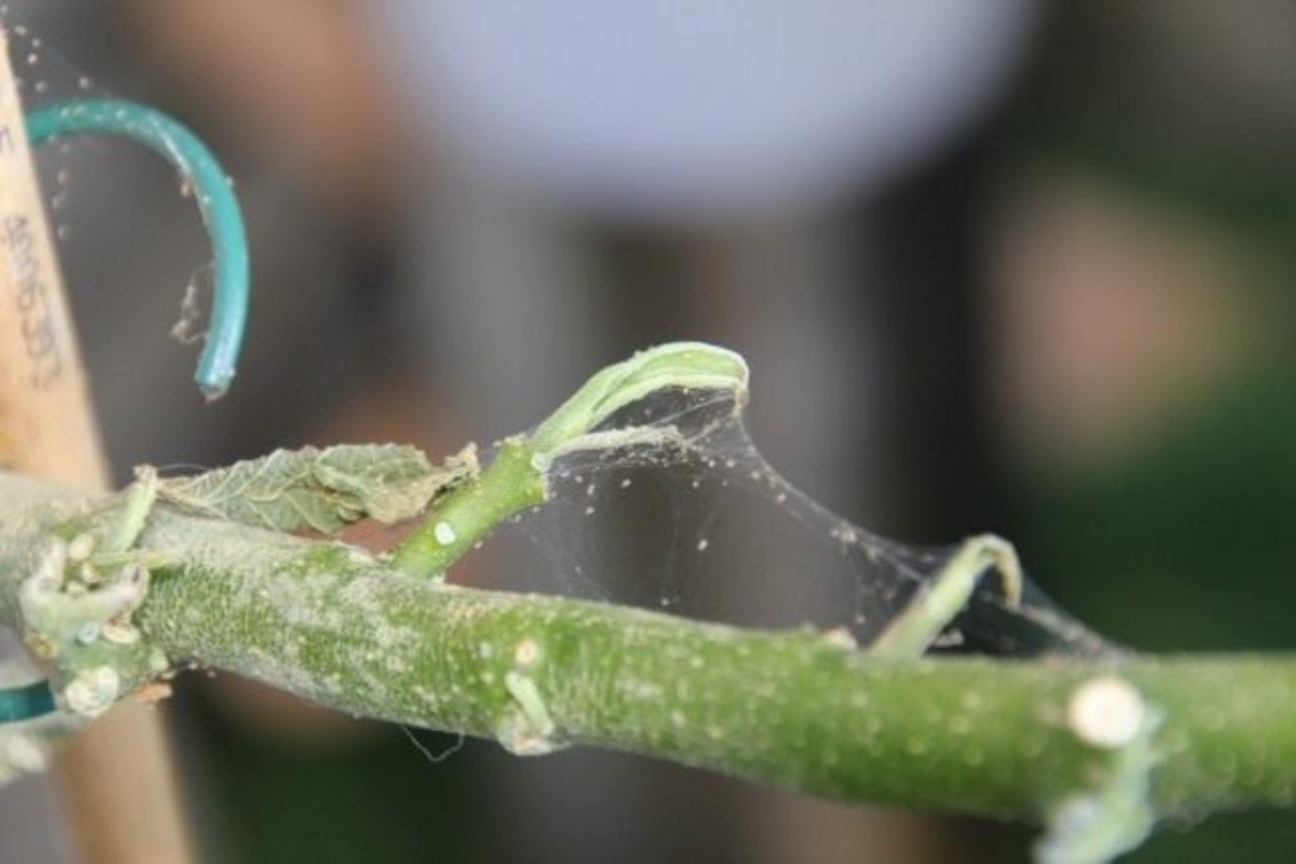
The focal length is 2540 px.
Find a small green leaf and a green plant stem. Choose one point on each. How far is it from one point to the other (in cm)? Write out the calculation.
Small green leaf: at (320, 486), depth: about 16.1 cm
Green plant stem: at (472, 512), depth: about 15.3 cm
Difference across the image: about 1.0 cm
Depth difference = 16.1 - 15.3 = 0.8 cm
Straight-line distance = sqrt(difference across the image^2 + depth difference^2) = sqrt(1.0^2 + 0.8^2) = 1.3 cm
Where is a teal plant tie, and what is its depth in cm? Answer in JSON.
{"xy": [205, 195], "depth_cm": 17.7}
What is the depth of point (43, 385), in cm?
17.7
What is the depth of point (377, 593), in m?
0.147
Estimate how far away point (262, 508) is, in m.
0.161
